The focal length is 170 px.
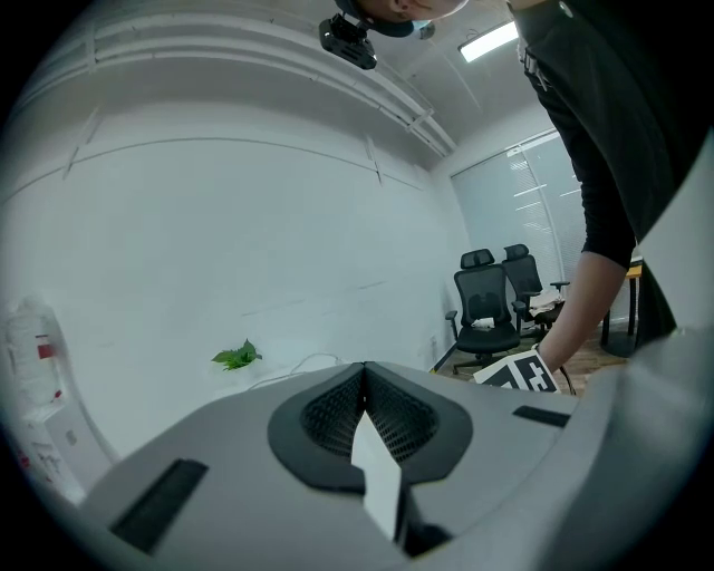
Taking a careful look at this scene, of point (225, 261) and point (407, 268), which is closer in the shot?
point (225, 261)

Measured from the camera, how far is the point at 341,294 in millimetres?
1053

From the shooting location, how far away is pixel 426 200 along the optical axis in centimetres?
203.6

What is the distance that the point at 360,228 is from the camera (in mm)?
1240

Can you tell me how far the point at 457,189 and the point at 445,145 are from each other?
26.34 inches

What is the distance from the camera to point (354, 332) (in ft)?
3.48

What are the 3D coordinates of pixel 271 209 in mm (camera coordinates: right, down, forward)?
(-500, -431, 860)

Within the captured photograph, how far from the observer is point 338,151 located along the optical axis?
1.24 meters

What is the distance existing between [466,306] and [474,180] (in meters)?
1.79

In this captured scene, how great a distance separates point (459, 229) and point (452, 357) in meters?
1.79

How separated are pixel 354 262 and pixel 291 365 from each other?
29.26 inches

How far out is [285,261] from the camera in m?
0.87

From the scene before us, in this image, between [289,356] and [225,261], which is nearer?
[225,261]

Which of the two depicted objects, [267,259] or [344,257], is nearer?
[267,259]

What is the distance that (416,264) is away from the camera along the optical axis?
1.60 meters

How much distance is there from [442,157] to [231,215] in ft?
9.39

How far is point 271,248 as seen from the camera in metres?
0.84

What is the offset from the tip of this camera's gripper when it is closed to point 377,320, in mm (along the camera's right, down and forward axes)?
(129, 213, 1085)

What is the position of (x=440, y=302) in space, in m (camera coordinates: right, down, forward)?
(0.919, 0.214, 1.788)

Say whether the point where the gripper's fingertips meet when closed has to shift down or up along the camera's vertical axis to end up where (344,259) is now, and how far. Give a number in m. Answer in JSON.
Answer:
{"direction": "up", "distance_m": 0.217}

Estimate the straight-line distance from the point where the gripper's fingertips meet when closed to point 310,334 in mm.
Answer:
862

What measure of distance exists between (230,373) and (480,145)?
11.086ft

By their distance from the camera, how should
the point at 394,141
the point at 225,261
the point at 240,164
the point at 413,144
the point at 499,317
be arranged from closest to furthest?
the point at 225,261 → the point at 240,164 → the point at 499,317 → the point at 394,141 → the point at 413,144

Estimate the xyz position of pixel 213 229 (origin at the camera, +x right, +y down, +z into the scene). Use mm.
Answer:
(-719, -272, 662)

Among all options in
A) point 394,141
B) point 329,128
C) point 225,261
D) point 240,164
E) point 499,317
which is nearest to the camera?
point 225,261

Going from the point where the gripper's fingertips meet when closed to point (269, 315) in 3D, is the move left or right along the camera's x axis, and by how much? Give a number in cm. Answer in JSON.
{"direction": "left", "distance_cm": 45.8}

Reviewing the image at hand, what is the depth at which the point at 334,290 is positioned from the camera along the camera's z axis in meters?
1.03
